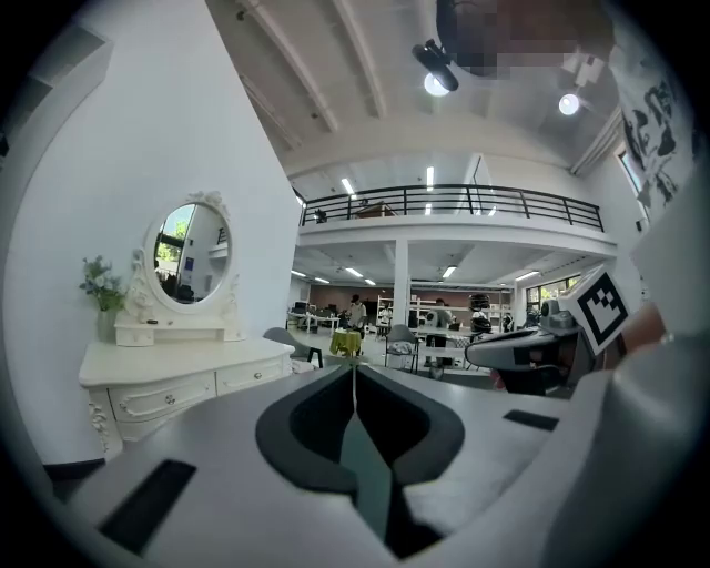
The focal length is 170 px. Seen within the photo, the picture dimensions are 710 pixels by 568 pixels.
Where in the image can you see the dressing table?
[178, 377]

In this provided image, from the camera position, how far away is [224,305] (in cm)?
88.2

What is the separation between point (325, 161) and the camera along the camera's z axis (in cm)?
367.9

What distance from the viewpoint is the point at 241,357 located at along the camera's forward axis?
637 mm

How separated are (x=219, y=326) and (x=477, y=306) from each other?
10.476ft

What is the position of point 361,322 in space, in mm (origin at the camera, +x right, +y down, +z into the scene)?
(157, 897, 3938)

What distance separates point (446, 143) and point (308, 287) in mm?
6183

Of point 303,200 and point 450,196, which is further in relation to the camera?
point 303,200

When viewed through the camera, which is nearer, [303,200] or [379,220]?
[379,220]

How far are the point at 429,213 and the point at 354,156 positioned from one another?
225.4cm

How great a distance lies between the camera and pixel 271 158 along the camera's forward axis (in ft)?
3.641

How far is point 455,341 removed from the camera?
306.5 centimetres

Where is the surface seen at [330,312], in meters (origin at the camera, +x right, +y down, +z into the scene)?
(-0.865, 0.981, 5.866)

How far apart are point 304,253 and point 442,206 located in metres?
3.362

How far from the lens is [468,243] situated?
8.647 ft

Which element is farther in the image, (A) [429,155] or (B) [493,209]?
(A) [429,155]

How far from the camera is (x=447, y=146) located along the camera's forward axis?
2.798 meters

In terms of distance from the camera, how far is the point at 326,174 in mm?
4369
